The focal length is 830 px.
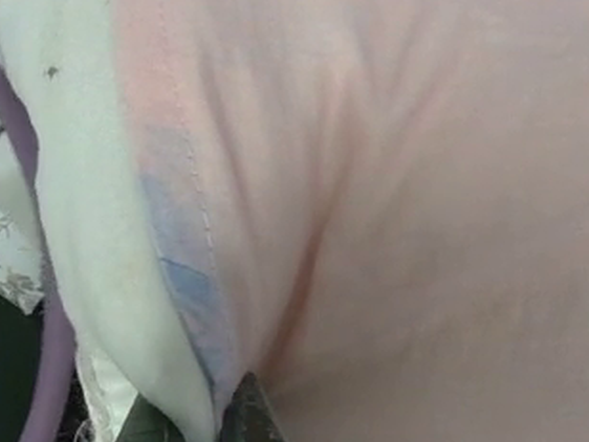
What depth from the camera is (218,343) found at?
127 millimetres

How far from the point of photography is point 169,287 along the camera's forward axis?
128mm

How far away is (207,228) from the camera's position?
5.43 inches

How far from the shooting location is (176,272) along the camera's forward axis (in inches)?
5.10

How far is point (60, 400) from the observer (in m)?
0.19

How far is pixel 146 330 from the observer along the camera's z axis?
0.13 metres

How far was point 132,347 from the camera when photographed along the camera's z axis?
4.95 inches
